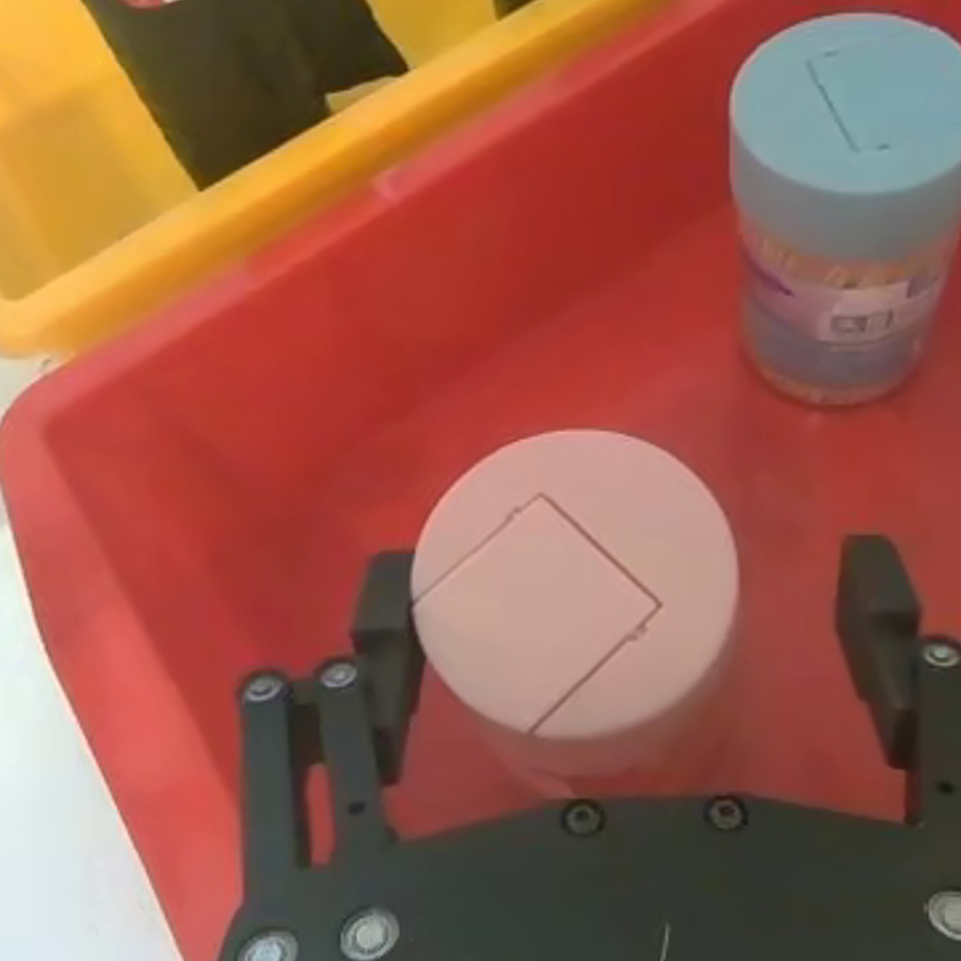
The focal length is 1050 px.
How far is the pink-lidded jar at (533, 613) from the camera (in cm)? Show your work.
Actual span: about 4.8 cm
Endpoints: (416, 613), (736, 613)
Apparent span = 736 - 416 = 320 px
Distance from the camera = focal length * actual span / apparent span = 1050 * 4.8 / 320 = 15.8 cm
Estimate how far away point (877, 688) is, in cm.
14.9
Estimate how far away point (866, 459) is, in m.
0.241
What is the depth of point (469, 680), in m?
0.152
